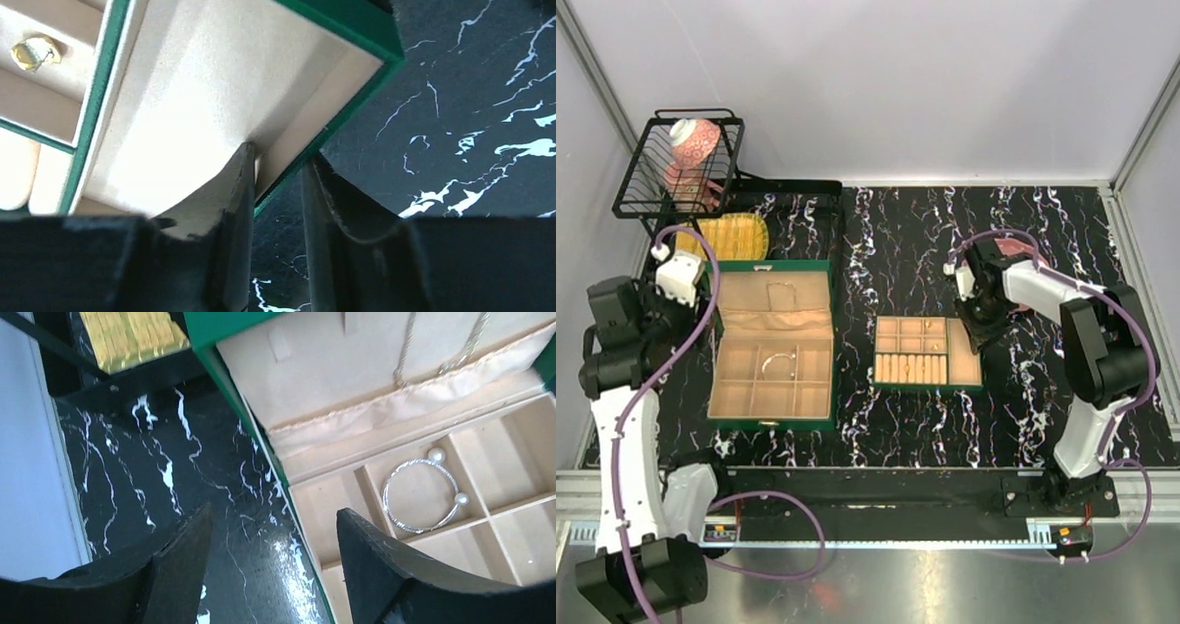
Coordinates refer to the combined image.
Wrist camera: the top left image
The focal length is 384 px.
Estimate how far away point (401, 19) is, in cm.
11.3
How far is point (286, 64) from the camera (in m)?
0.121
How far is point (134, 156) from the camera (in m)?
0.157
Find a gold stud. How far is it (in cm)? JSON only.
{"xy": [35, 51], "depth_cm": 12.1}
